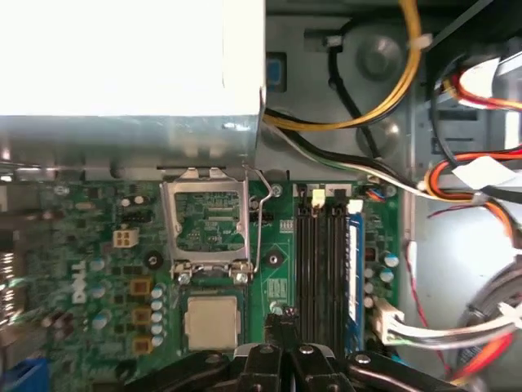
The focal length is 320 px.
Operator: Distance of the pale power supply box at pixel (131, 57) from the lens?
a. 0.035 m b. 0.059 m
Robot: b. 0.059 m
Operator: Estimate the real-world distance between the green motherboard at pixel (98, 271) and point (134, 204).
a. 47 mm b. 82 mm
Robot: a. 47 mm
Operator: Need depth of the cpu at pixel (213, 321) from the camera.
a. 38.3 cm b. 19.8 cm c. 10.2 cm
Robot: b. 19.8 cm
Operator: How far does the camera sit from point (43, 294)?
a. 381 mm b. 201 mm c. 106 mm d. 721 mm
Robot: b. 201 mm
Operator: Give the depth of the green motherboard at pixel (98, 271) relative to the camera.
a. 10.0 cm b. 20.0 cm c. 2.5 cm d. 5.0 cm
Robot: b. 20.0 cm
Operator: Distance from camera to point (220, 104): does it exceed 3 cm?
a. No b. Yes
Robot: b. Yes
